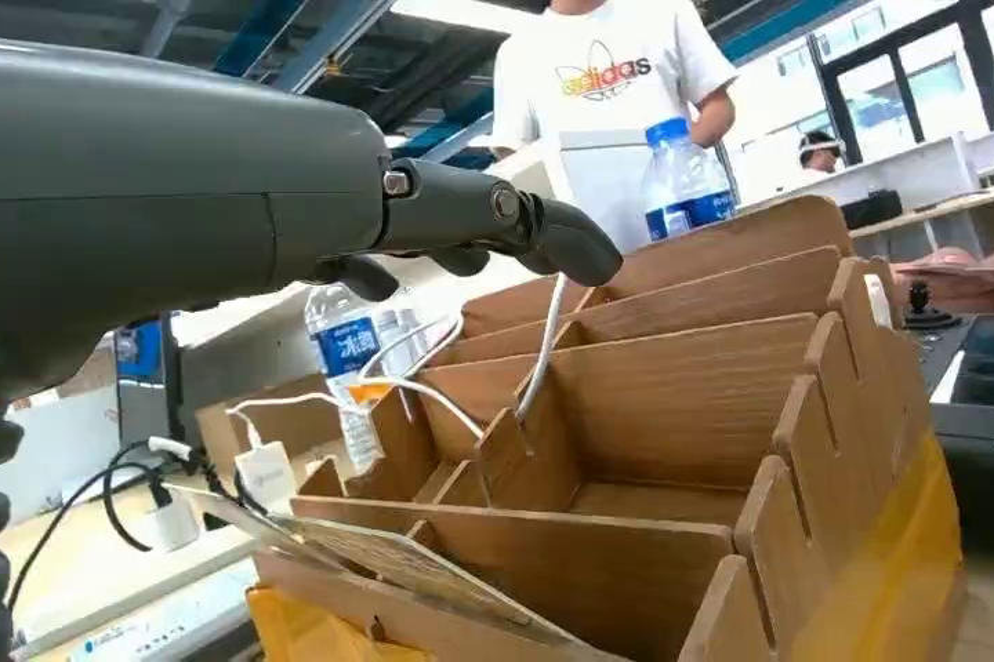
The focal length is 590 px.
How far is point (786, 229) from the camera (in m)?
0.200
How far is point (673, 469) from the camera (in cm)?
20.1
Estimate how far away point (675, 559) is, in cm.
12.4
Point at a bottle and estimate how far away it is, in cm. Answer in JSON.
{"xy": [690, 203], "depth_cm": 43.7}
